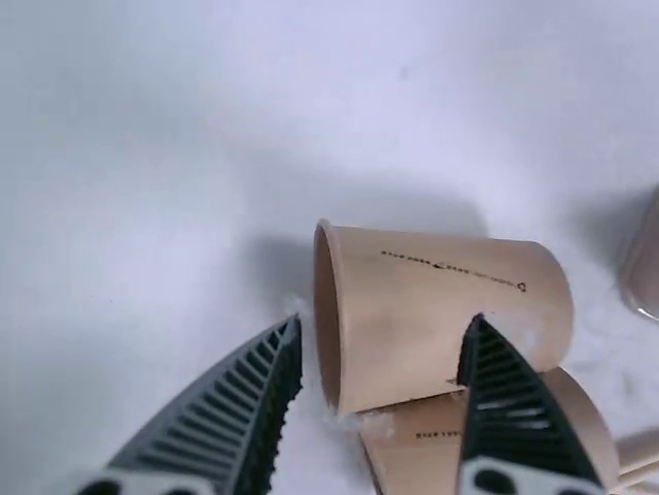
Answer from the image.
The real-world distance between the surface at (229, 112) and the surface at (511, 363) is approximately 6in.
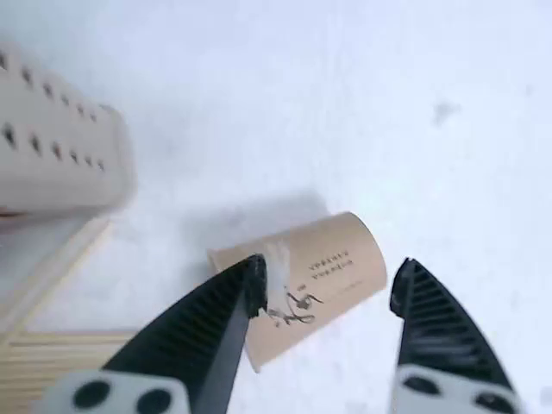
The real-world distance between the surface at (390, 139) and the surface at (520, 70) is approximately 4in.
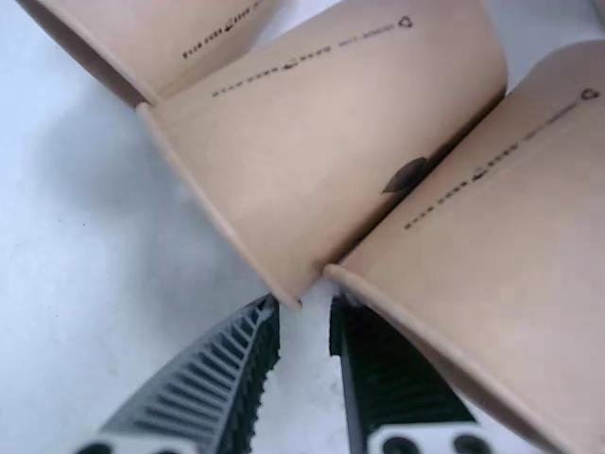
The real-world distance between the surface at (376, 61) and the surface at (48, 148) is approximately 6in.
